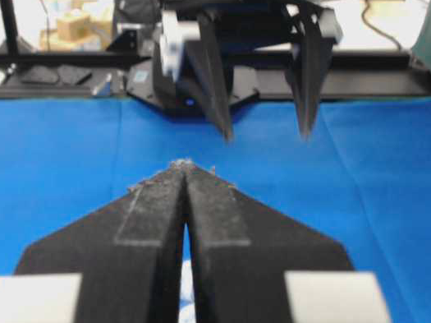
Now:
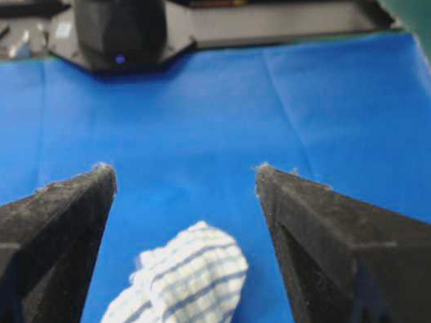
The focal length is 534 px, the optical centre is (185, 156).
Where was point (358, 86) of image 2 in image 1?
[410, 141]
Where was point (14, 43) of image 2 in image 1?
[96, 84]
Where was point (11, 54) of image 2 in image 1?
[94, 92]
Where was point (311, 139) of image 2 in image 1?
[364, 180]
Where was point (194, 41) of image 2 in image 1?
[257, 93]
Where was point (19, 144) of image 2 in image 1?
[96, 164]
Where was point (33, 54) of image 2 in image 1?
[113, 94]
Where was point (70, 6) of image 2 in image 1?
[148, 58]
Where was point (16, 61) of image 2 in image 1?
[97, 98]
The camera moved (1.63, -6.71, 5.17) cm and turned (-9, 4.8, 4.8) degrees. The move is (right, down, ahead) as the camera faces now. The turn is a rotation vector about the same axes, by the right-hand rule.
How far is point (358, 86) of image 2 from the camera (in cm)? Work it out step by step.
In image 1: (410, 141)
Lens distortion: small
Without the rotation = (410, 141) rotated by (9, -4.8, -4.8) degrees = (357, 41)
Parallax in y = 41 - 86 = -45 px
Pixels from centre = 41 - 156 = -115 px
Depth = (focal length * move down - pixels from centre * move ahead) / parallax = (534 * (-6.71) - (-115) * 5.17) / (-45) = (-3583.14 - (-594.55)) / (-45) = -2988.59 / (-45) = 66.4 cm
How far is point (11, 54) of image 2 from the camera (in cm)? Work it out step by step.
In image 1: (94, 92)
Lens distortion: small
Without the rotation = (94, 92) rotated by (9, -4.8, -4.8) degrees = (35, 13)
Parallax in y = 13 - 54 = -41 px
Pixels from centre = 13 - 156 = -143 px
Depth = (focal length * move down - pixels from centre * move ahead) / parallax = (534 * (-6.71) - (-143) * 5.17) / (-41) = (-3583.14 - (-739.31)) / (-41) = -2843.83 / (-41) = 69.4 cm
